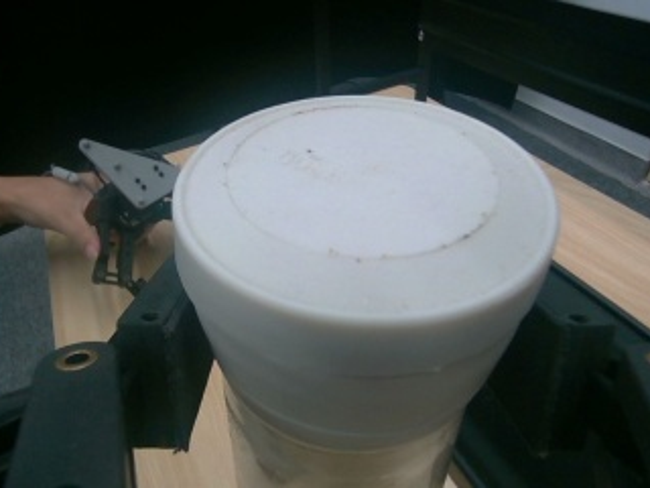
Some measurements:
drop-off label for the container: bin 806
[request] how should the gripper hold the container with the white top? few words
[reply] Grip the sides, keep it upright.
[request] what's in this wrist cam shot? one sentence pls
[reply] A container with a wide white lid sits between dark gripper jaws above a light wood surface, with a hand holding another mechanical device in the background.
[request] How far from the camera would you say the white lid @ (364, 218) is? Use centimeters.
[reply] 6.2
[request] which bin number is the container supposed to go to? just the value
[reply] bin 806
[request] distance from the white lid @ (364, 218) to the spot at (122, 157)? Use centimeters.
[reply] 37.3
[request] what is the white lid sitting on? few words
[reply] A clear-looking container.
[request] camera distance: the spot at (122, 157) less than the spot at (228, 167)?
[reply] no
